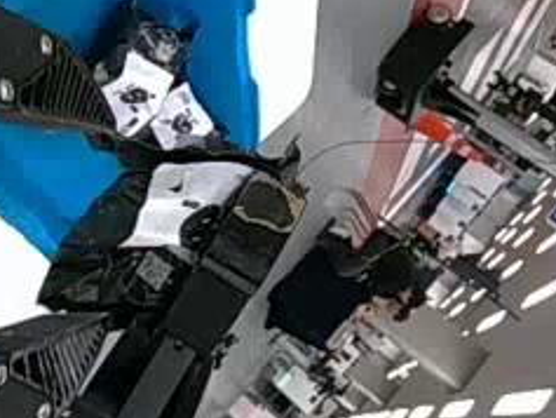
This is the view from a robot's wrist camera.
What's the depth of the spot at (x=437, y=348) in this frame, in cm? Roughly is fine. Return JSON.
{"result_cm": 700}
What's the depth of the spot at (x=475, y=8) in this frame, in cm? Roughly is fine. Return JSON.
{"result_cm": 410}
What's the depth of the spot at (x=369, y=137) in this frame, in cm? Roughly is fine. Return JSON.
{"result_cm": 414}
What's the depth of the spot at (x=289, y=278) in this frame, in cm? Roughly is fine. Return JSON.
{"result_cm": 476}
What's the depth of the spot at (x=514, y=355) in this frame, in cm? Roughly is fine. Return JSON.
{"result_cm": 586}
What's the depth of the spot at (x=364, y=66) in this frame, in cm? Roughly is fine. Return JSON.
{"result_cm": 306}
